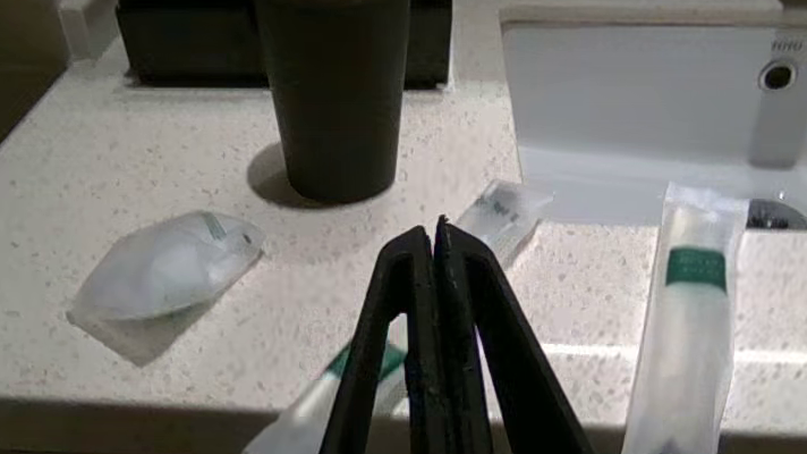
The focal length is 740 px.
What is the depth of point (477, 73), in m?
0.51
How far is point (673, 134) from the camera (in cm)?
65.3
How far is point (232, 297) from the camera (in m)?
0.34
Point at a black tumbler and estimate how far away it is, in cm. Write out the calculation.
Position in the image: (333, 64)
Opposite edges: (269, 76), (404, 76)
Span in the image = 404 − 269 = 135 px
True span ≈ 6.5 cm
Distance from the camera = focal length × true span / span in the image = 740 × 6.5 / 135 = 35.6 cm
